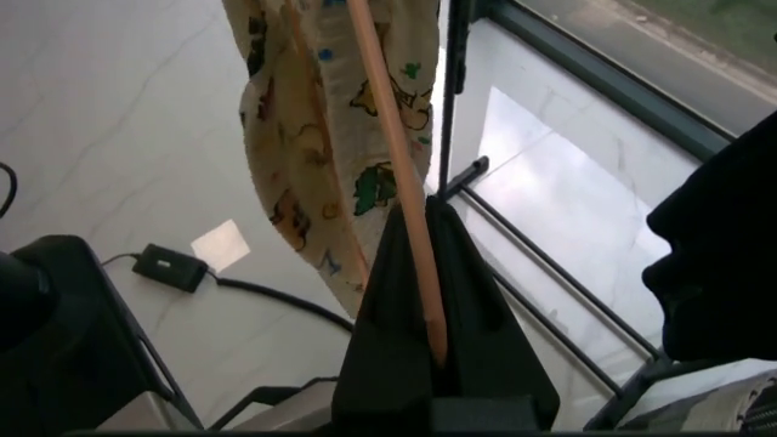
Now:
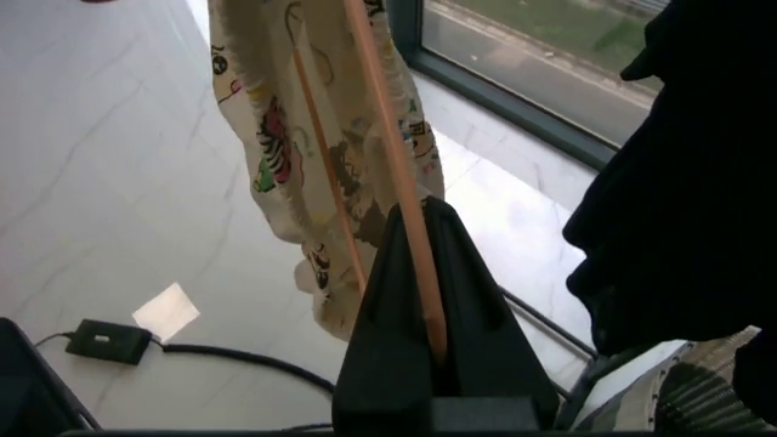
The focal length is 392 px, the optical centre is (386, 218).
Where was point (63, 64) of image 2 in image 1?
out of view
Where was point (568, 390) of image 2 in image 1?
[620, 386]
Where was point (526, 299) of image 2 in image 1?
[588, 285]
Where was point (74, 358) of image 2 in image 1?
[139, 278]
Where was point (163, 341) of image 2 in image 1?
[217, 274]
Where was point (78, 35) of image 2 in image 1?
out of view
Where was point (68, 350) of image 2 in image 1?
[134, 270]
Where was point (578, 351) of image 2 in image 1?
[638, 347]
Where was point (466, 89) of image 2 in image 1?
[550, 48]
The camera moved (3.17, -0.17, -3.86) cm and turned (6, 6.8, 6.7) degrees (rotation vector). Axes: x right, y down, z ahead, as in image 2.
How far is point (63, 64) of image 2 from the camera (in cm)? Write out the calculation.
Match in image 1: out of view, so can't triangulate
Depth ≈ 183.6 cm
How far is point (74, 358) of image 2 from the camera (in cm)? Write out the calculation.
Match in image 1: (139, 278)
Lens distortion: small
With the camera's turn undone = (139, 278) rotated by (-6, -6.8, -6.7) degrees = (73, 363)
Shift in y = 363 - 358 = 5 px, too small to triangulate
Depth ≈ 108.5 cm
